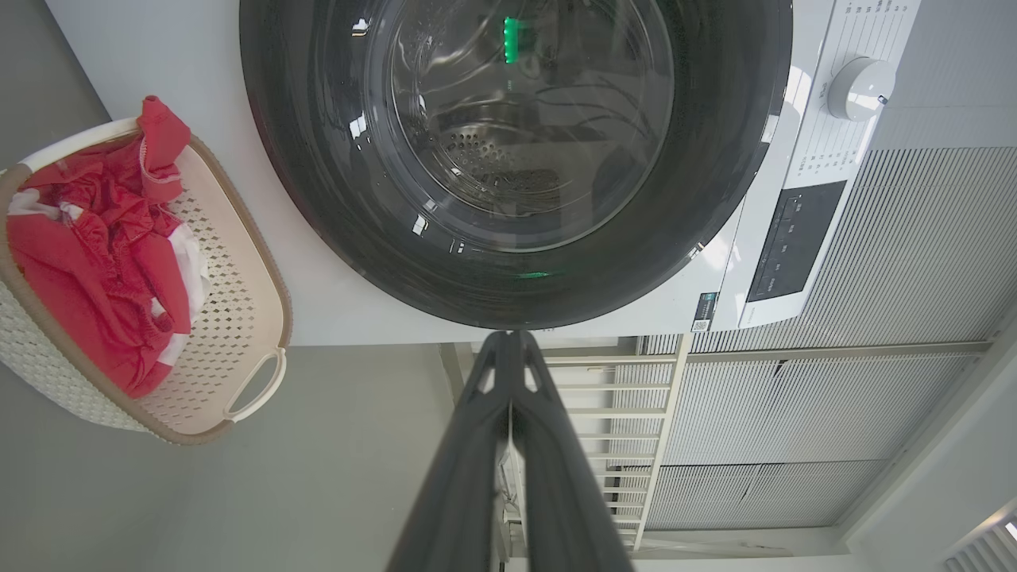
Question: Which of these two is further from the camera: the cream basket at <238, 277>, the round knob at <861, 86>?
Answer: the cream basket

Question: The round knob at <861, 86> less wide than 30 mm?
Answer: no

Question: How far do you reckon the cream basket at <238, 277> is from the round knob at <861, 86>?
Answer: 71.7 cm

